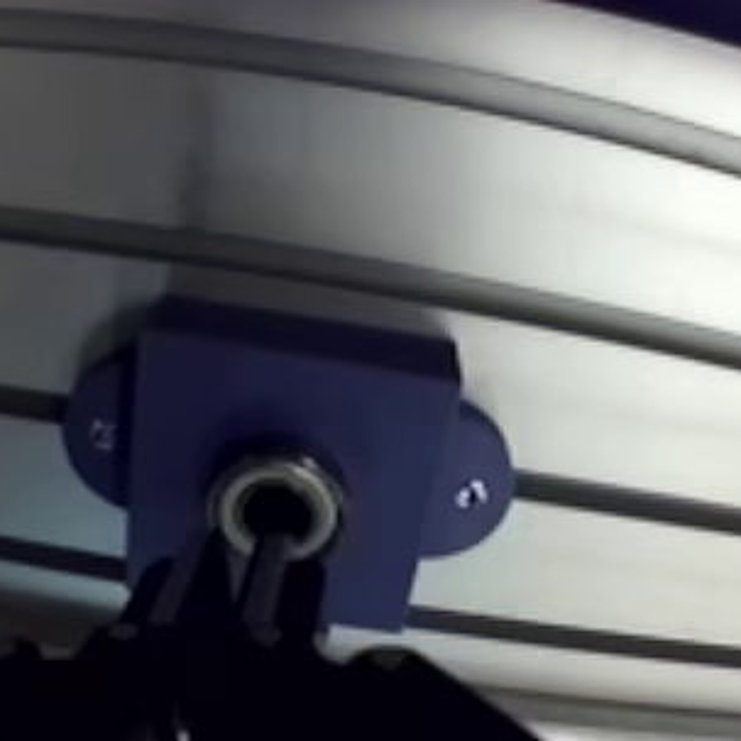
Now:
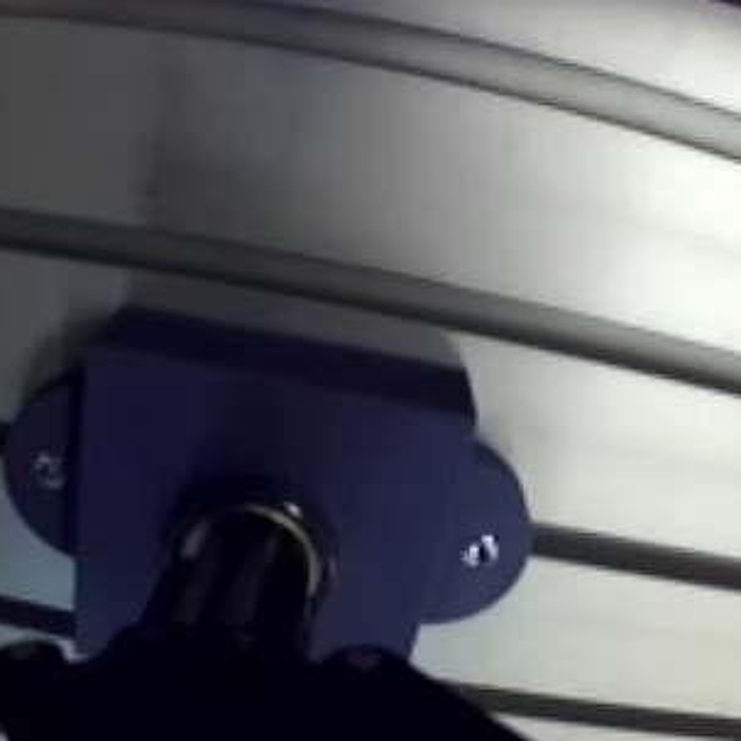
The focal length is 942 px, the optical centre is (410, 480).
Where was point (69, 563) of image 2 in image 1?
[122, 515]
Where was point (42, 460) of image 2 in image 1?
[97, 427]
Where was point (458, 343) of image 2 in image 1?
[448, 319]
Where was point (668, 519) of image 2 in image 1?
[634, 466]
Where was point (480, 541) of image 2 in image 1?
[470, 486]
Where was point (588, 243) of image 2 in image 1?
[555, 233]
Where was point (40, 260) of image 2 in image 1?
[91, 257]
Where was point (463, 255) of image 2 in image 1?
[450, 246]
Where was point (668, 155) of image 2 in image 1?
[623, 157]
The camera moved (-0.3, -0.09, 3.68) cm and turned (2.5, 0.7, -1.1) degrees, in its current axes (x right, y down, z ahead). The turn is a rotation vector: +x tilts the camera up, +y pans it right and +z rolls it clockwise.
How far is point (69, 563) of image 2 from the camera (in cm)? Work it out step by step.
Same point in image 1: (122, 515)
Lens distortion: too large to triangulate
Estimated depth ≈ 21.9 cm
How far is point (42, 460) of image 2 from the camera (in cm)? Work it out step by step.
Same point in image 1: (97, 427)
Lens distortion: too large to triangulate
Estimated depth ≈ 19.4 cm
